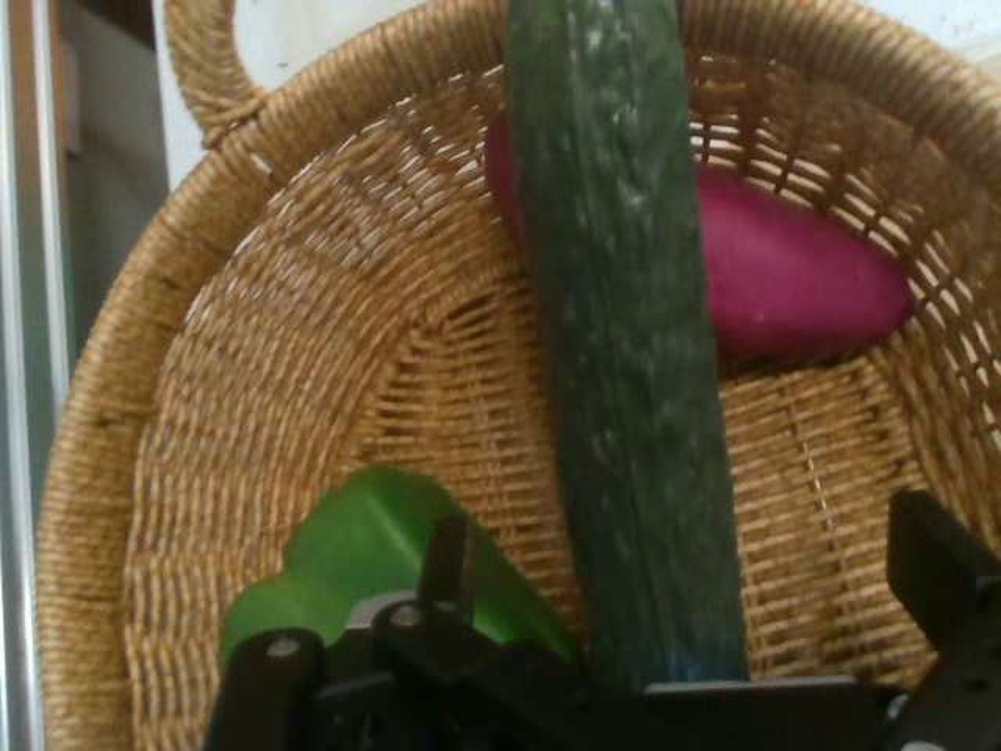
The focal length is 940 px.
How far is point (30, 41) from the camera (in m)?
0.508
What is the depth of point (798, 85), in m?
0.212
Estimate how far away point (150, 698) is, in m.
0.255
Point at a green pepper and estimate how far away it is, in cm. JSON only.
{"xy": [368, 540], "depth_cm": 21.8}
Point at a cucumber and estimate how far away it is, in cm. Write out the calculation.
Location: (626, 313)
Endpoints: (549, 349), (711, 331)
Size in pixels = sqrt((711 - 549)^2 + (349 - 331)^2) = 163 px
Physical size: about 3.3 cm
Depth = focal length * physical size / size in pixels = 940 * 3.3 / 163 = 19.0 cm
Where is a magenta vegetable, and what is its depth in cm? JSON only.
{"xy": [798, 274], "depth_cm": 22.6}
